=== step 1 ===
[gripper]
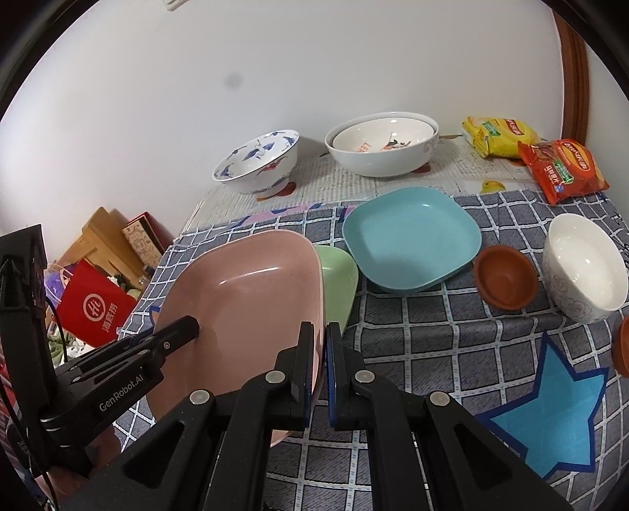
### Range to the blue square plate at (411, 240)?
Approximately 0.266 meters.

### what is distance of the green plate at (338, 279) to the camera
Approximately 0.231 meters.

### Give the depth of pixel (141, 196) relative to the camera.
Approximately 0.606 meters.

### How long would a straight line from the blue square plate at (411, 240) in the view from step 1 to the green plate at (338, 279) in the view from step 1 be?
Approximately 0.105 meters.

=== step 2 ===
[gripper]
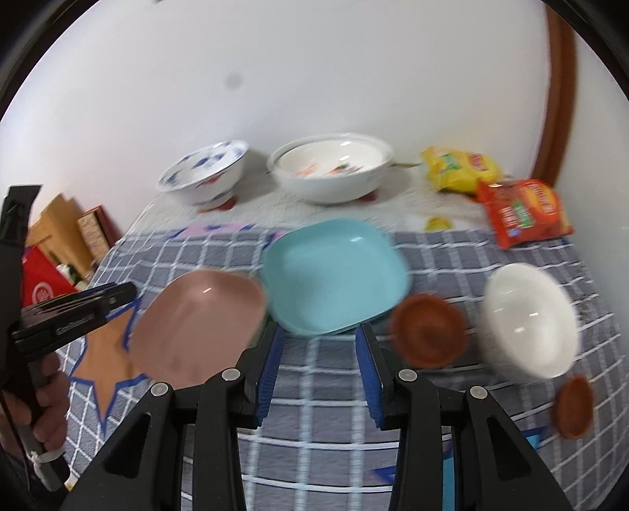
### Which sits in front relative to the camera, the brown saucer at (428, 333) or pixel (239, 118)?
The brown saucer at (428, 333).

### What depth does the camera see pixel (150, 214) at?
Approximately 0.433 meters.

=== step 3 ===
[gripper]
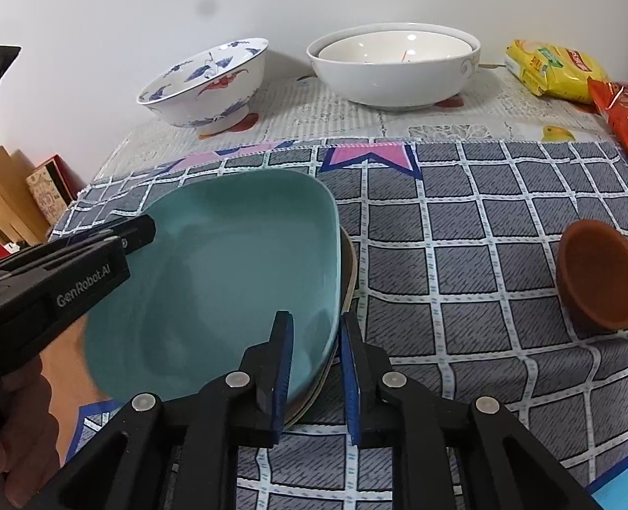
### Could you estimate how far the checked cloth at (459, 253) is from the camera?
Approximately 0.175 meters.

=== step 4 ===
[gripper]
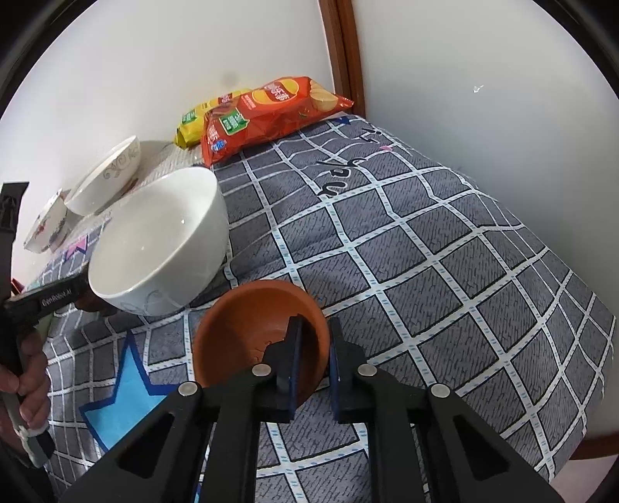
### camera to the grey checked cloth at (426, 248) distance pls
Approximately 0.147 meters.

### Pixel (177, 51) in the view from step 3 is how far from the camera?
Approximately 0.372 meters.

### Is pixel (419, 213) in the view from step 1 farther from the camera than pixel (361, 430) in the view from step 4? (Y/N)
Y.

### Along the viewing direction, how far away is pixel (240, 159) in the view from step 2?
Approximately 0.358 meters.

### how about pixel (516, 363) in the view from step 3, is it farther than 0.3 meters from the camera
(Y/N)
N.

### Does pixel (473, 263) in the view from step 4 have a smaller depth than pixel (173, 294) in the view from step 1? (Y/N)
Y.

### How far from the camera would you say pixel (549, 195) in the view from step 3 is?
Approximately 0.179 meters.

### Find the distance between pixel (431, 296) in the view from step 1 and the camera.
Approximately 0.222 meters.

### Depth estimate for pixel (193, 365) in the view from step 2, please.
Approximately 0.206 meters.

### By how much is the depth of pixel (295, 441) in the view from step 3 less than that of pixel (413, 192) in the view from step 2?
0.250 meters.

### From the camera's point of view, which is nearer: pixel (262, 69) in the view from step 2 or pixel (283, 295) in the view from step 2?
Pixel (283, 295) in the view from step 2.

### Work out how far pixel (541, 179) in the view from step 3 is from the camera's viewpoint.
Approximately 0.188 meters.

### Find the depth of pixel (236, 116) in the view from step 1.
Approximately 0.434 meters.

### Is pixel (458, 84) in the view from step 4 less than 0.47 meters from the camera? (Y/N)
Y.

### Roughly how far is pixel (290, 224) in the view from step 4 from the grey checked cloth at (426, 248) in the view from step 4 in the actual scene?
Approximately 0.095 meters.

